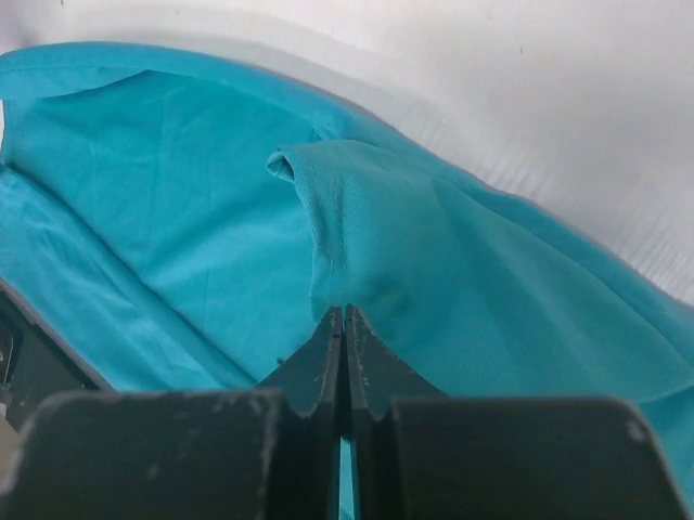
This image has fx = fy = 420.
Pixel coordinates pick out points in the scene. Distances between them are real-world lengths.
The straight-line distance between point (x=436, y=87) and point (x=155, y=342) is 289 mm.
Point (x=91, y=101) sits 348 mm from the camera.
Along the camera's viewing axis, point (x=162, y=419) is 31 mm out.
Between point (x=155, y=342) and point (x=436, y=87), the one lying at greater depth is point (x=155, y=342).
Depth-wise, of point (x=425, y=163) and point (x=30, y=324), the nearer is point (x=425, y=163).
Point (x=675, y=55) appears at a camera distance of 198 mm.
Between point (x=675, y=55) and point (x=30, y=324), the distance is 565 mm.
As the crow flies, point (x=162, y=419) to point (x=425, y=163) is 228 mm.
